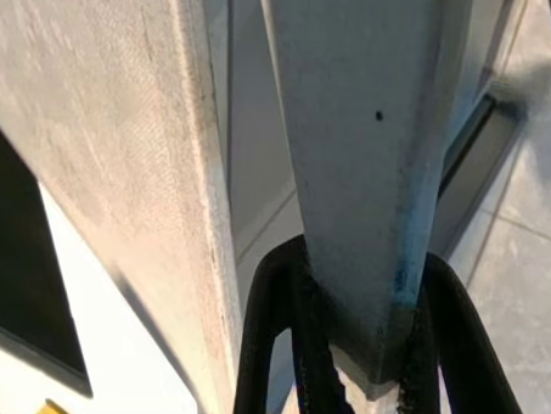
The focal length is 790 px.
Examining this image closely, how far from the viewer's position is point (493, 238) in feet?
5.202

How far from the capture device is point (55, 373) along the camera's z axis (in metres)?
0.676

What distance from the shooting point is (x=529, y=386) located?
180.0 cm

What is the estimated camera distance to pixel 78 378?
2.214 ft

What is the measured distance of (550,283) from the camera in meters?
1.573
